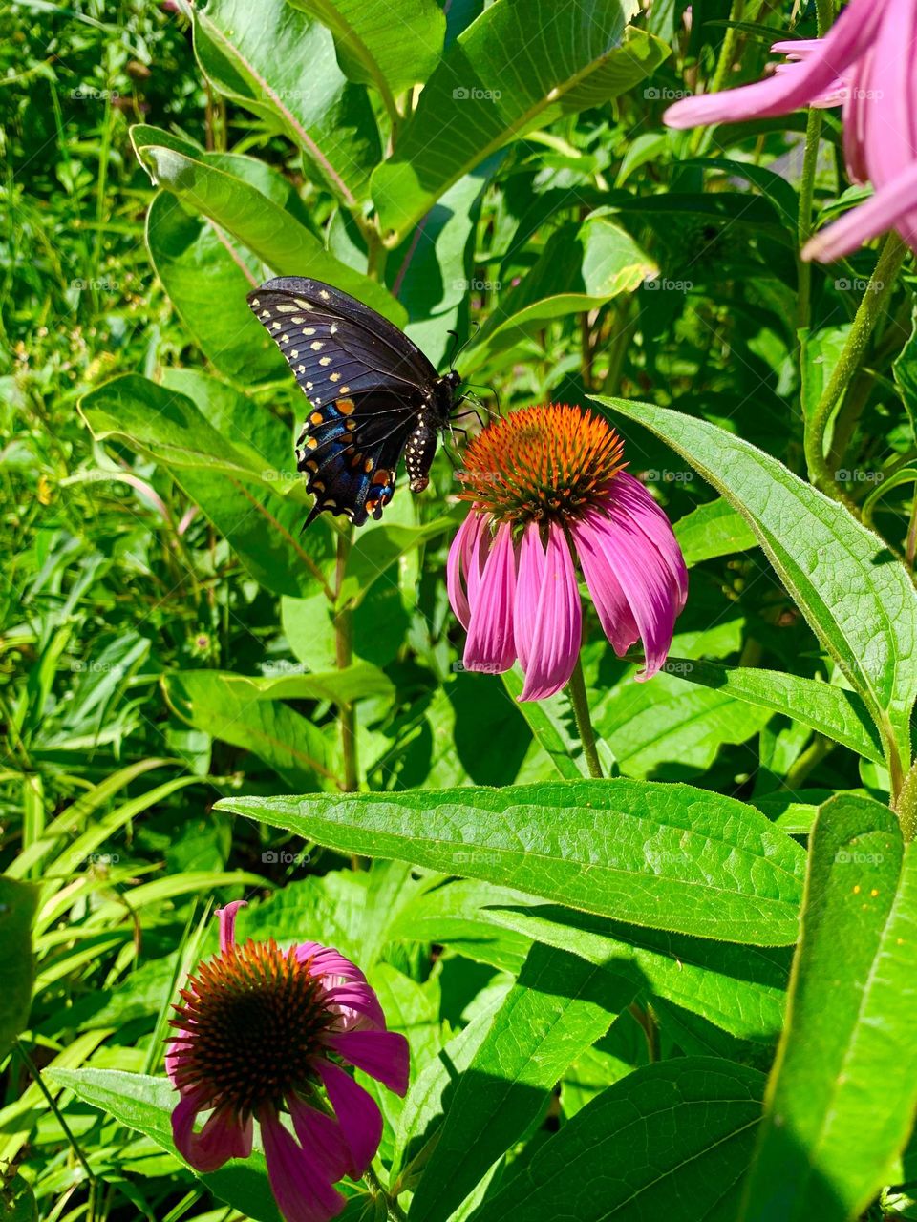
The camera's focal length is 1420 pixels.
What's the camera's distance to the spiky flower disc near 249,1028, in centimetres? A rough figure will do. 27 centimetres
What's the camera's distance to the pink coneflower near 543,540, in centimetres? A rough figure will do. 28 centimetres
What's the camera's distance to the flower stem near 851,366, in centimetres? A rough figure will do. 27 centimetres
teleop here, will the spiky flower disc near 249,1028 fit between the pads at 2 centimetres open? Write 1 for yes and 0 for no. 0
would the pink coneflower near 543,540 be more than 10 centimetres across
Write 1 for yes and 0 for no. 0
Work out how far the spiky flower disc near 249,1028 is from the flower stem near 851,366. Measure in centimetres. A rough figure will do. 17 centimetres
